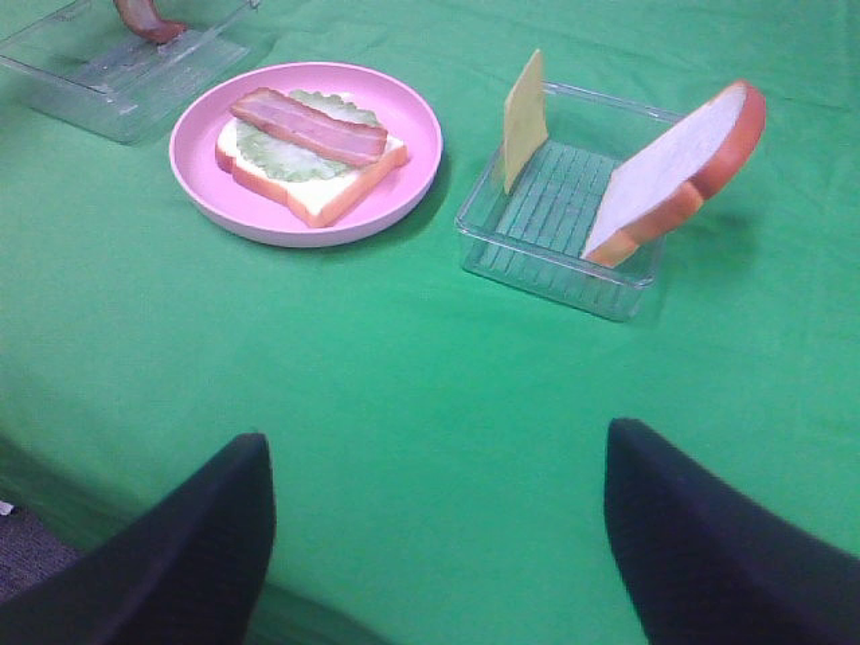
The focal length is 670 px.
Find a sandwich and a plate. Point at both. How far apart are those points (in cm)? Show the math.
Sandwich: at (309, 151), depth ≈ 50.7 cm
Plate: at (237, 208), depth ≈ 49.7 cm
Gap across the image ≈ 6.9 cm
Depth gap = 50.7 - 49.7 = 1.0 cm
Distance = sqrt(gap across the image^2 + depth gap^2) = sqrt(6.9^2 + 1.0^2) = 7.0 cm
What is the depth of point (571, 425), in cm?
39.9
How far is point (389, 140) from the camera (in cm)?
53.2
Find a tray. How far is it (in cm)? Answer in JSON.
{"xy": [554, 215], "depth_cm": 51.6}
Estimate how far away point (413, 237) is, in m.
0.494
